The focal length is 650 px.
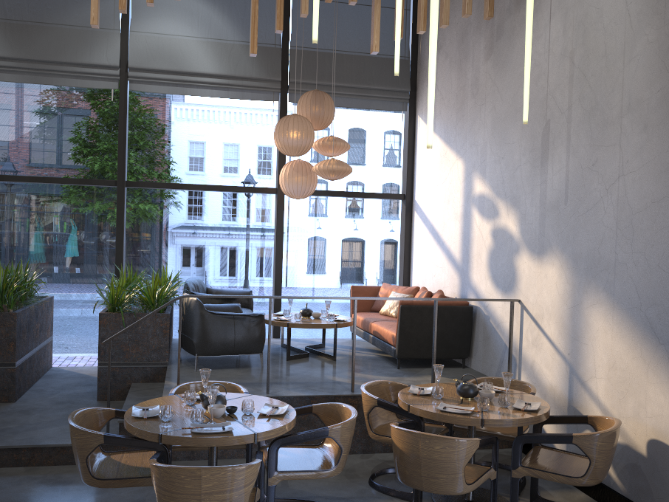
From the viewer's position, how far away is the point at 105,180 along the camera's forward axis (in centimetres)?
837

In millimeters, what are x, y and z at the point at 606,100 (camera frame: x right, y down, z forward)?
(2062, -1138, 4992)

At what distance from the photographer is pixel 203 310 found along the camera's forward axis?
6554mm

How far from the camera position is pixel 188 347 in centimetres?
665

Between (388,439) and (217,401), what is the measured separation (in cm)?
142

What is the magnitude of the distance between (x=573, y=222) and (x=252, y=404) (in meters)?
3.00

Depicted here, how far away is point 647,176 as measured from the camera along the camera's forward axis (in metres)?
4.52

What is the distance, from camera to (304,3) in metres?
6.05

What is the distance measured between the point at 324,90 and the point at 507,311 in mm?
4142

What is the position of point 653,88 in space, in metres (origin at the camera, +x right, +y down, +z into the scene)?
(2.17, -1.11, 4.49)

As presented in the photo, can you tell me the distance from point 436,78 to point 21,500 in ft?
21.6

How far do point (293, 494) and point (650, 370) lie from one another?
2664 millimetres

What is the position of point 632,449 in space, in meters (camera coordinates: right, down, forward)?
(2.08, 1.39, 4.58)

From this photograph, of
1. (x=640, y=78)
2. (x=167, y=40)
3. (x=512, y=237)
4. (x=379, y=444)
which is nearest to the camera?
(x=640, y=78)

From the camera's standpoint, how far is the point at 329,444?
4.57m

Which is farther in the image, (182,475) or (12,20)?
(12,20)

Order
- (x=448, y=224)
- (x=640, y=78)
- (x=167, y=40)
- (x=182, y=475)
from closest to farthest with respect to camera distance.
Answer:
(x=182, y=475), (x=640, y=78), (x=448, y=224), (x=167, y=40)

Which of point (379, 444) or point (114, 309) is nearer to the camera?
point (379, 444)

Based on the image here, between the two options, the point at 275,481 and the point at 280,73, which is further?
the point at 280,73

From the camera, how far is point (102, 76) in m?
8.29

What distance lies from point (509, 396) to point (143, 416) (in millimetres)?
2488

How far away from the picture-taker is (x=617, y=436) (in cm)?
426

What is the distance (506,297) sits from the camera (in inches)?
254
